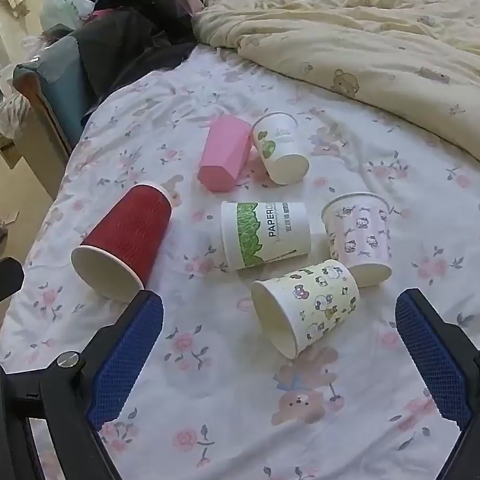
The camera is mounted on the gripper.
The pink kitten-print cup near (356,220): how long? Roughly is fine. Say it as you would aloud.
eighty-eight millimetres
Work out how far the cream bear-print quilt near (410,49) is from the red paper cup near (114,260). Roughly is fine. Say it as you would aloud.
five hundred eighty millimetres
